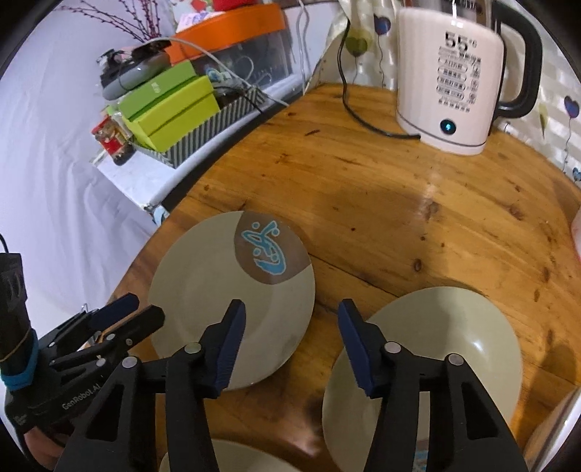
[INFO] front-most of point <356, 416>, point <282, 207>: point <356, 416>
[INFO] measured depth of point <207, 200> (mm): 249
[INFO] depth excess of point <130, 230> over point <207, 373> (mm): 825
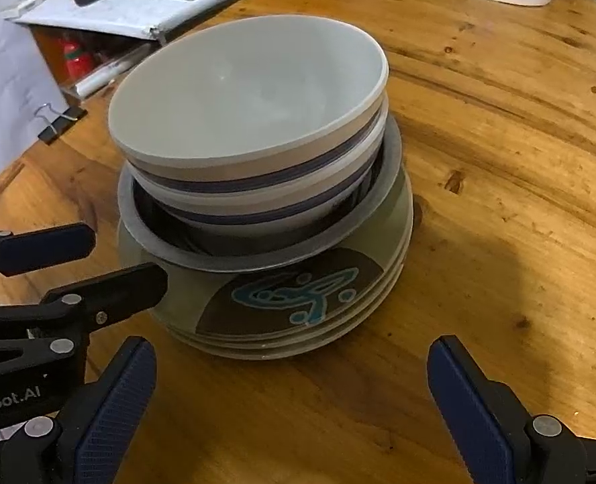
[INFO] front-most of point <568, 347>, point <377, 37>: point <568, 347>
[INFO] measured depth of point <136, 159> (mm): 128
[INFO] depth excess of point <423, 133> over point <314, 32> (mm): 91
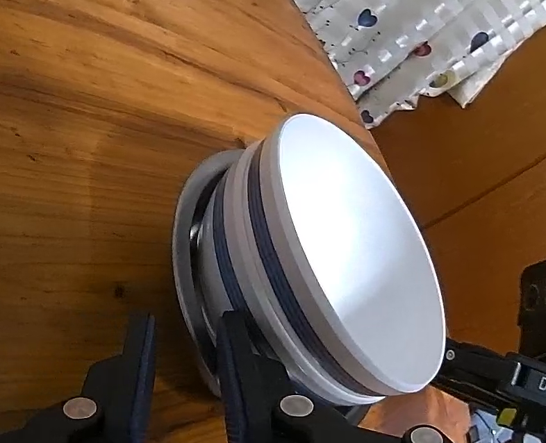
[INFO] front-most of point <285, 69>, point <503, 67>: point <285, 69>
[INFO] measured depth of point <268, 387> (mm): 89
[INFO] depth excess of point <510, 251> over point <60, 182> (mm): 759
